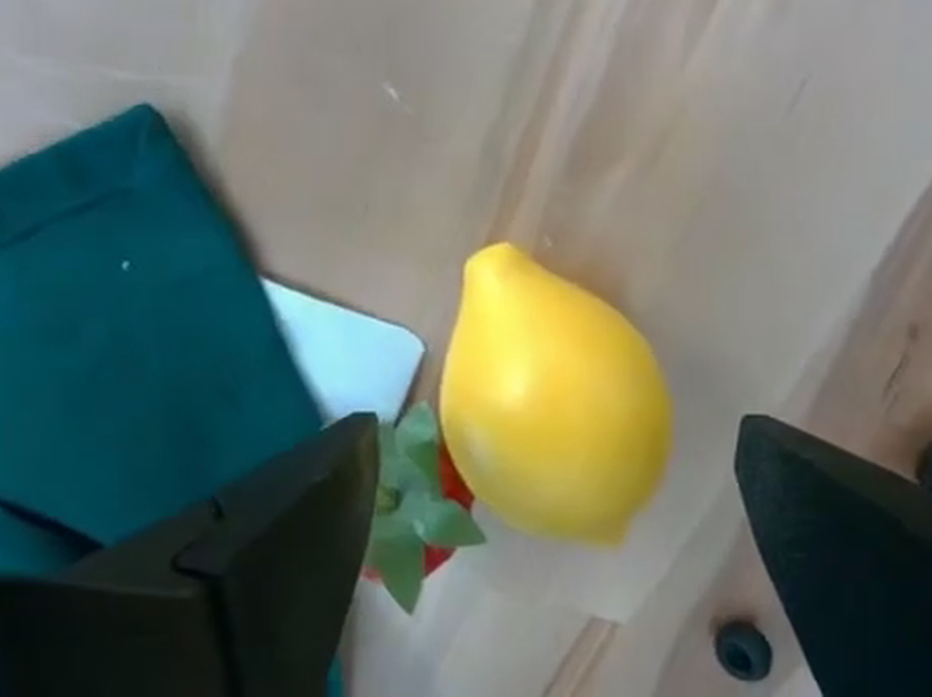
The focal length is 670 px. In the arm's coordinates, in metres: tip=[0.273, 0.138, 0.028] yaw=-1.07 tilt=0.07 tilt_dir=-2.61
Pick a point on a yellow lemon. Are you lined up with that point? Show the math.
Yellow lemon: pixel (556, 393)
Going straight down, the gripper lands at: (570, 414)
Gap right in the image ≈ -0.003 m
Gap up in the image ≈ 0.004 m
Image right, in the arm's axes = (cos(yaw), sin(yaw)) = (cos(-1.07), sin(-1.07)) = (0.480, -0.877)
Image up, in the arm's axes = (-sin(yaw), cos(yaw)) = (0.877, 0.480)
Move = gap right · image right + gap up · image up = -0.003 · (0.480, -0.877) + 0.004 · (0.877, 0.480) = (0.002, 0.005) m
New position = tip + move = (0.273, 0.138) + (0.002, 0.005) = (0.275, 0.143) m
Length of the move = √(0.002² + 0.005²) = 0.005 m
Lined up (within 0.02 m)? 0.005 < 0.02, so yes
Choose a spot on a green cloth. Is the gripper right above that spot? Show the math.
Green cloth: pixel (46, 348)
Going straight down, the gripper lands at: (570, 414)
Gap right in the image ≈ -0.109 m
Gap up in the image ≈ 0.004 m
Image right, in the arm's axes = (cos(yaw), sin(yaw)) = (cos(-1.07), sin(-1.07)) = (0.480, -0.877)
Image up, in the arm's axes = (-sin(yaw), cos(yaw)) = (0.877, 0.480)
Move = gap right · image right + gap up · image up = -0.109 · (0.480, -0.877) + 0.004 · (0.877, 0.480) = (-0.049, 0.098) m
New position = tip + move = (0.273, 0.138) + (-0.049, 0.098) = (0.224, 0.236) m
Length of the move = √((-0.049)² + 0.098²) = 0.110 m
Lined up (within 0.02 m)? 0.110 ≥ 0.02, so no
